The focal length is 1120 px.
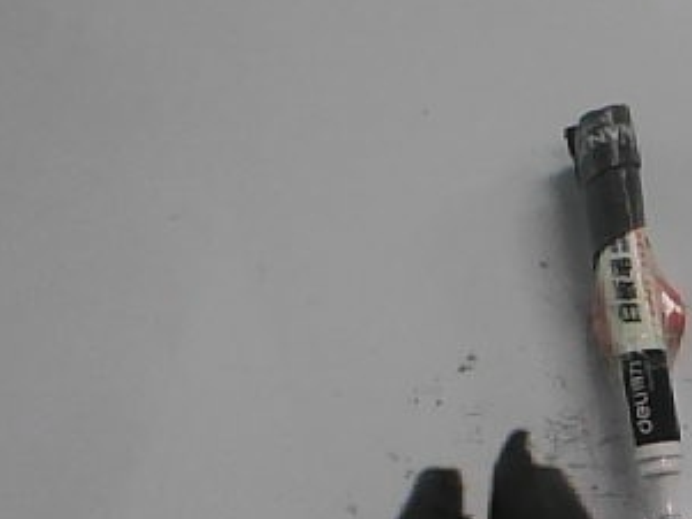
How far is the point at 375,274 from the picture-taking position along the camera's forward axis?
37.7 centimetres

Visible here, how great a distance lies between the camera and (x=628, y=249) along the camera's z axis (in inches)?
13.25

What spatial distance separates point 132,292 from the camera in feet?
1.28

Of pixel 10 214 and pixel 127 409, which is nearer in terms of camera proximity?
pixel 127 409

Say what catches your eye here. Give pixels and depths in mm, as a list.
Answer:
- board (104,136): 410 mm
- black marker (631,324): 330 mm

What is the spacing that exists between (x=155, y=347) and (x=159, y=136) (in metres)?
0.08

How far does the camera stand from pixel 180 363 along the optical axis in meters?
0.38

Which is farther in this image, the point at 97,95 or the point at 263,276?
the point at 97,95

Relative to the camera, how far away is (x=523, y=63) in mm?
390

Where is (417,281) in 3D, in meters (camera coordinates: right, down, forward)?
(0.024, 0.007, 0.374)

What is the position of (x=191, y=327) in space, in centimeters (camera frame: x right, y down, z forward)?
(-5.0, 2.3, 38.3)

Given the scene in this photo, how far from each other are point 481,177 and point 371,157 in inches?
1.53

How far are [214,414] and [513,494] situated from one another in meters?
0.27

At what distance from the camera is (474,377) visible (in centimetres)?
36.0

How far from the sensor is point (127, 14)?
0.42 meters

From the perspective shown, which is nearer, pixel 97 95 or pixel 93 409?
pixel 93 409

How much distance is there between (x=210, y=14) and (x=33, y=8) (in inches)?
2.55

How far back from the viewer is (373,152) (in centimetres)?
39.0
